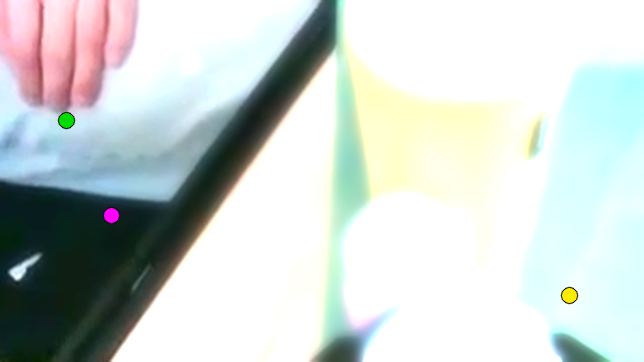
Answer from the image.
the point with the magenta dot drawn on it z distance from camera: 0.573 m
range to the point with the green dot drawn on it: 0.520 m
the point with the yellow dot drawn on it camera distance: 0.253 m
